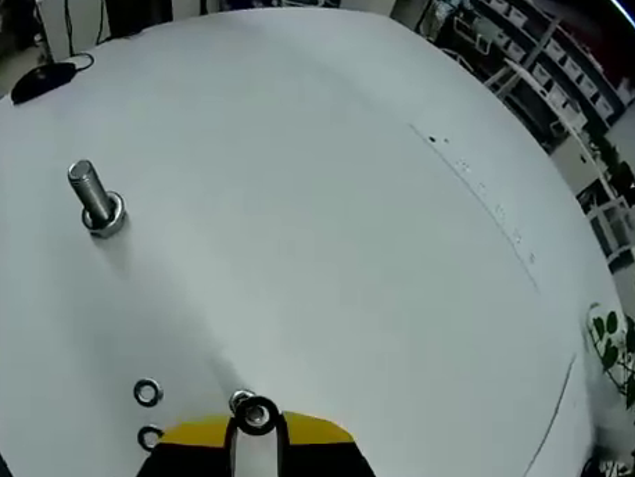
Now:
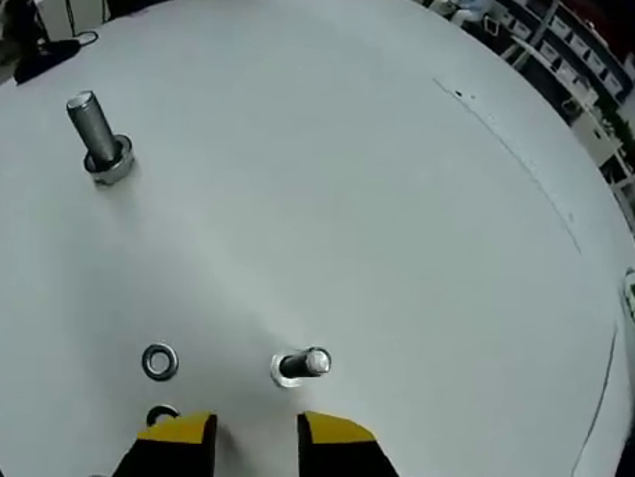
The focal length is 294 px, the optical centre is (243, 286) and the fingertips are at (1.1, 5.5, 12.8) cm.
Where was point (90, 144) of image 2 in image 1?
[88, 205]
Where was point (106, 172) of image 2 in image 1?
[101, 229]
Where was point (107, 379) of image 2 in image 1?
[106, 404]
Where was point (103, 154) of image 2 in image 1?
[99, 213]
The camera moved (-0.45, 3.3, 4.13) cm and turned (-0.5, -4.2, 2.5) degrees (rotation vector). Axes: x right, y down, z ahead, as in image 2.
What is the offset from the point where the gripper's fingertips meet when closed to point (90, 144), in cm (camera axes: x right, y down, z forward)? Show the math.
In image 1: (88, 205)
Lens distortion: too large to triangulate
Depth by eye ~ 15.1 cm
Right of the camera ~ -9.7 cm
Down from the camera ~ -9.0 cm
From the fingertips = (right, down, depth) - fingertips = (-9.7, -9.0, 15.1) - (1.1, 5.5, 12.8) = (-10.8, -14.5, 2.3) cm
If I closed now, would that point be between the fingertips? no
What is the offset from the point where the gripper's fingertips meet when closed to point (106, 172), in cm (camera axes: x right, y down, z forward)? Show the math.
In image 1: (101, 229)
Lens distortion: too large to triangulate
Depth by eye ~ 16.8 cm
Right of the camera ~ -9.1 cm
Down from the camera ~ -7.5 cm
From the fingertips = (right, down, depth) - fingertips = (-9.1, -7.5, 16.8) - (1.1, 5.5, 12.8) = (-10.2, -13.0, 4.0) cm
If I closed now, would that point be between the fingertips? no
